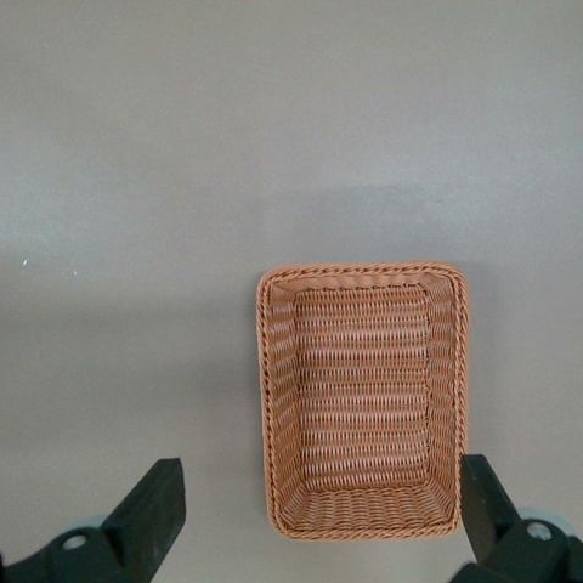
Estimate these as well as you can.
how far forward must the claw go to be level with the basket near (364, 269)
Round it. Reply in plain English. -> 0.40 m in the pointing direction.
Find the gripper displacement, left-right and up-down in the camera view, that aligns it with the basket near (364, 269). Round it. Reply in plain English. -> About 0.03 m to the right and 0.04 m up.
